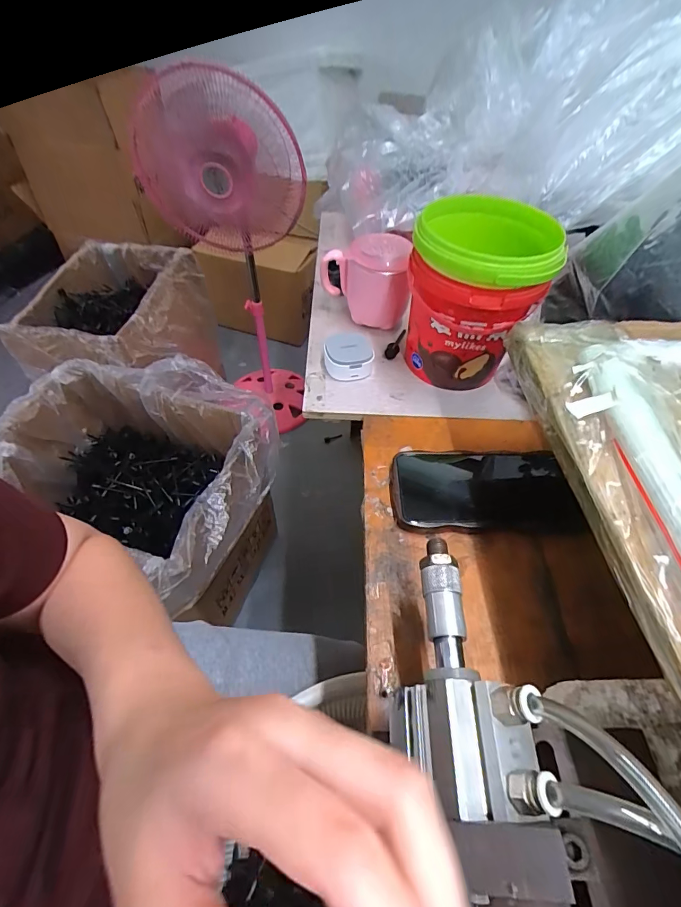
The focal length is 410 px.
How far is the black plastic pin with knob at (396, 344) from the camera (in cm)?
50.5
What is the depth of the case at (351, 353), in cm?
47.2
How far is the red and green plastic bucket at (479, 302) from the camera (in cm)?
43.2
